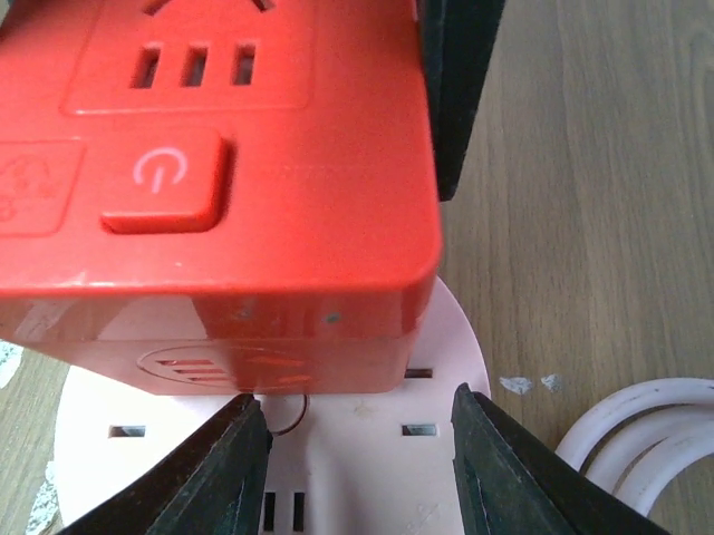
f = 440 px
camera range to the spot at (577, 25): 20.0 centimetres
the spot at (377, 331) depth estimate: 5.4 centimetres
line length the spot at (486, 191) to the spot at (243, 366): 12.1 centimetres
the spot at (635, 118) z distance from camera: 17.7 centimetres
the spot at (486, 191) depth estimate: 16.2 centimetres
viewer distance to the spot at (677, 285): 14.6 centimetres
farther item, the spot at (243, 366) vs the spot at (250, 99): The spot at (243, 366)
